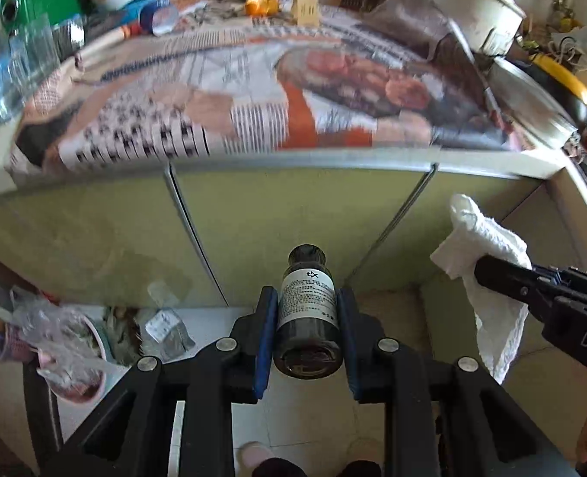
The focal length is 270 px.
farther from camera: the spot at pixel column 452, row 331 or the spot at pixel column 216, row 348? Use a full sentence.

Of the pair the spot at pixel column 452, row 331 and the spot at pixel column 216, row 348, the one farther out is the spot at pixel column 452, row 331.

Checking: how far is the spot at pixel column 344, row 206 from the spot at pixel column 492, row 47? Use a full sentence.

Taking depth into account, the spot at pixel column 344, row 206 and the spot at pixel column 492, row 47 are 18.8 inches apart.

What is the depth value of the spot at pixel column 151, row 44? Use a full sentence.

The distance between the camera and the spot at pixel column 151, row 44 comes out to 11.1 inches.

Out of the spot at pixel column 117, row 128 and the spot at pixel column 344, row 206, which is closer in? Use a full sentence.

Of the spot at pixel column 117, row 128 and the spot at pixel column 344, row 206, the one in front from the camera's view is the spot at pixel column 117, row 128.

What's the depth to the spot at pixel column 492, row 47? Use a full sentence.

From where the picture was taken, the spot at pixel column 492, row 47 is about 12.5 inches away.

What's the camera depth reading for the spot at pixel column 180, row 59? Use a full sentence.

The depth at the spot at pixel column 180, row 59 is 9.9 inches.

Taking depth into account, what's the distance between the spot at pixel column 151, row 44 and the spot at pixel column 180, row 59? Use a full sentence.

The straight-line distance between the spot at pixel column 151, row 44 and the spot at pixel column 180, row 59 is 4.5 inches.

